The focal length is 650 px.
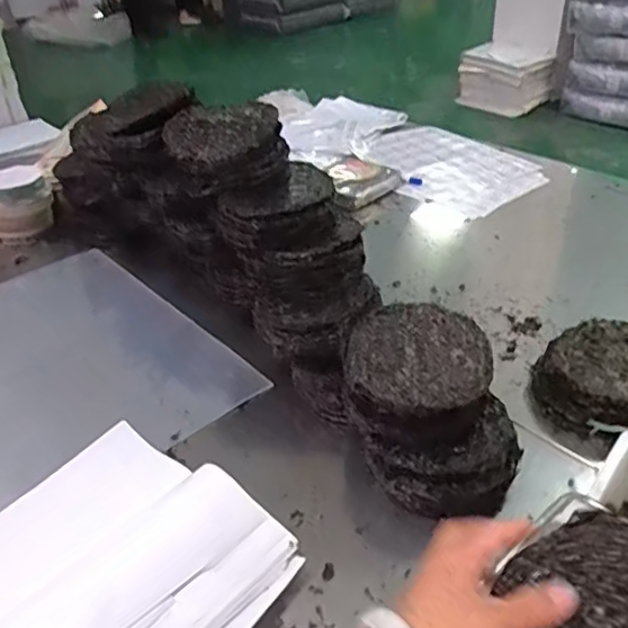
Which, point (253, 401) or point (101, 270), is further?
point (101, 270)

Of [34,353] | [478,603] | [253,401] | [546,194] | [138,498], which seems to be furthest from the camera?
[546,194]

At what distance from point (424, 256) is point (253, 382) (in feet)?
1.509

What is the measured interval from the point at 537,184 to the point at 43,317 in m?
1.227

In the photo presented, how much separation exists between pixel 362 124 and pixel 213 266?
97.0 cm

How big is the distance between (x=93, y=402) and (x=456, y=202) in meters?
1.019

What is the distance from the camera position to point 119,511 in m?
0.880

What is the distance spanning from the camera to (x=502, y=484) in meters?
0.874

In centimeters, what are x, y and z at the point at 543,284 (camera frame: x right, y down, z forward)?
(46.2, -6.0, 131.5)

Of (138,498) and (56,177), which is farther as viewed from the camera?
(56,177)

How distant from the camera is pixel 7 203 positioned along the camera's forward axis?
4.943 ft

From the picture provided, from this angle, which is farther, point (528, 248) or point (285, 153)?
point (528, 248)

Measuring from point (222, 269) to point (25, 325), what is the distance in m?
0.426

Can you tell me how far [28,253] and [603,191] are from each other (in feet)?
4.592

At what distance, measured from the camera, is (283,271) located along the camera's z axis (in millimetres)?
1069

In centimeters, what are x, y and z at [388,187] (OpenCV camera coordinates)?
(18.9, -32.0, 164.4)

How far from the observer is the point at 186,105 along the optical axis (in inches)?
47.86

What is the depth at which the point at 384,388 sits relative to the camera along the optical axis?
872 mm

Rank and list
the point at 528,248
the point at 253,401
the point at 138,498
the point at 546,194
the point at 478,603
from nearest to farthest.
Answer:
1. the point at 478,603
2. the point at 138,498
3. the point at 253,401
4. the point at 528,248
5. the point at 546,194

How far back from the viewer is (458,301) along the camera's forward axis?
4.276 ft

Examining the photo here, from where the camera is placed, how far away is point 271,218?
1042 millimetres

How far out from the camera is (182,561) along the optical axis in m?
0.785

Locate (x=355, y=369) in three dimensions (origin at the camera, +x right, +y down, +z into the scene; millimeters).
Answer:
(57, 77, 897)
